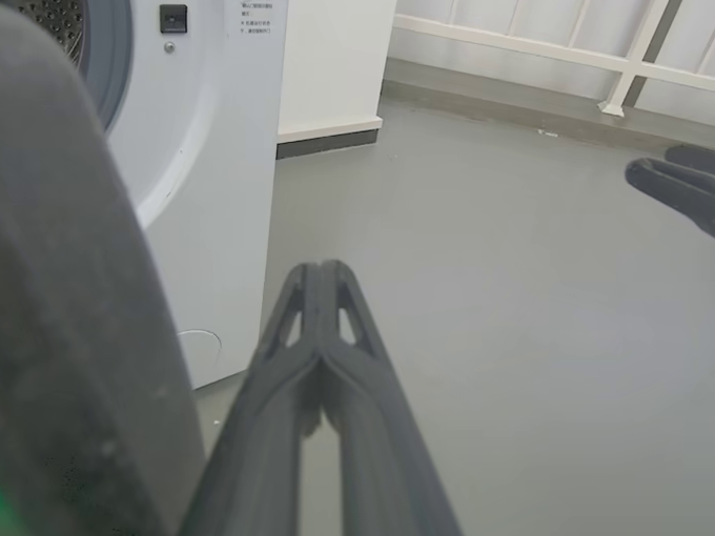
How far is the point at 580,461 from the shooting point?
0.712m

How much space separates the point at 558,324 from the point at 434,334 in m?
0.240

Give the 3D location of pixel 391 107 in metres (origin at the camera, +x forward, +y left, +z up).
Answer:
(1.612, -0.105, 0.508)

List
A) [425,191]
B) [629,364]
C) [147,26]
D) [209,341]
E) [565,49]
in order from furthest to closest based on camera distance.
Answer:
[565,49] > [425,191] > [629,364] > [209,341] > [147,26]

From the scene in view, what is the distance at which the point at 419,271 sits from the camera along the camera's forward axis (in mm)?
982

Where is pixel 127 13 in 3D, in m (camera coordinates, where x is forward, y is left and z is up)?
(0.380, 0.177, 0.197)

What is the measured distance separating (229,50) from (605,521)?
0.687m

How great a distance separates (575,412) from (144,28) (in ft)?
2.433

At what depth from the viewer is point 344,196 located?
3.806 feet

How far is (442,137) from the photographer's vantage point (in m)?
1.500

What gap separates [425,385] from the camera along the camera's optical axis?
77.2 cm

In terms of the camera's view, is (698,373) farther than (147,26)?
Yes

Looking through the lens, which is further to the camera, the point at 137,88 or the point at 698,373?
the point at 698,373

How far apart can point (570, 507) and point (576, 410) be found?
162 mm

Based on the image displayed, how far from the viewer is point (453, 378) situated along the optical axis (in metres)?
0.791

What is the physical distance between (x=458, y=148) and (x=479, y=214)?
34.0 cm

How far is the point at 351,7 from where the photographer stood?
1153mm

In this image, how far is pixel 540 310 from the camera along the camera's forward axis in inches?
37.26

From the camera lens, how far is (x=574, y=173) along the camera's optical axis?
142.7 cm

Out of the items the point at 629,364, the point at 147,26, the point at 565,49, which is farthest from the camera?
the point at 565,49

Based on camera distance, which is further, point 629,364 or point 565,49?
point 565,49

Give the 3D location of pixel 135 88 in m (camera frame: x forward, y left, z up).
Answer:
(0.420, 0.188, 0.151)

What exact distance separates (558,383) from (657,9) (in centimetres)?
112.7
